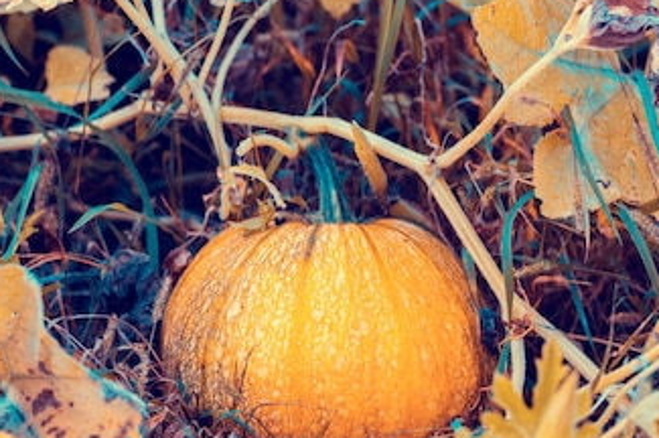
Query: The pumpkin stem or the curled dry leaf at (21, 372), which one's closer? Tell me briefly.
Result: The curled dry leaf sits closer.
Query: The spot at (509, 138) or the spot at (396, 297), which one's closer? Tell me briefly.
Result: The spot at (396, 297) sits closer.
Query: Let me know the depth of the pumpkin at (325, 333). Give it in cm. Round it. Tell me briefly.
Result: That's 132 cm.
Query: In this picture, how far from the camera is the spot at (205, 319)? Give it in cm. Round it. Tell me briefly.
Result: The depth is 136 cm.
